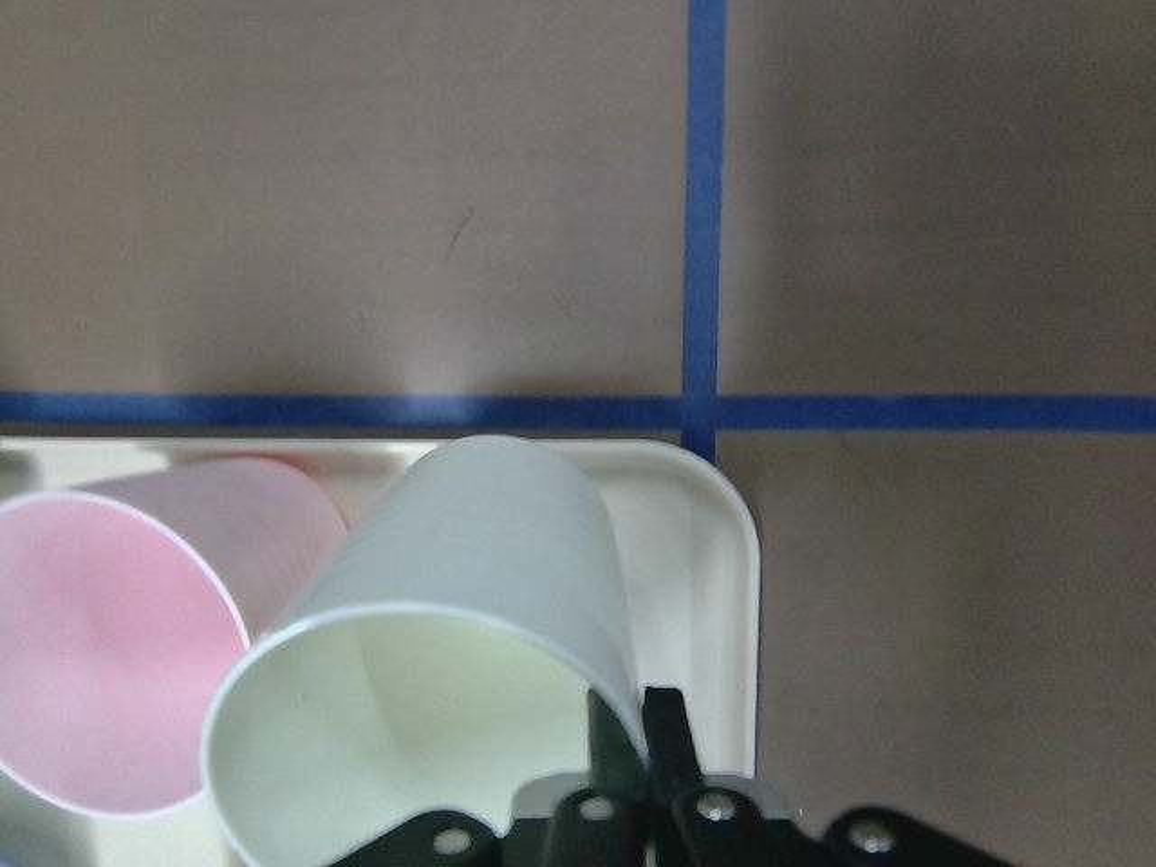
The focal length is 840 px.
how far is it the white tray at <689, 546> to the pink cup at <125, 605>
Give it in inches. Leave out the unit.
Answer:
6.2
